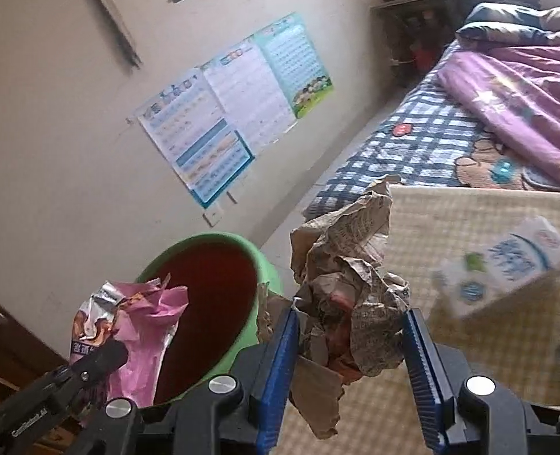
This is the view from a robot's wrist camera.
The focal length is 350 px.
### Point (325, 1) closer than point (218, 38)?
No

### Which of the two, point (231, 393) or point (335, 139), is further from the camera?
Point (335, 139)

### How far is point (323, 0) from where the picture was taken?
6.4 ft

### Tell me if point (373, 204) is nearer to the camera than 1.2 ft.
Yes

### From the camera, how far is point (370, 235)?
0.5 ft

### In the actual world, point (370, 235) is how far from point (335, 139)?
7.2 ft

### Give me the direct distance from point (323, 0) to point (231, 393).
8.0 ft

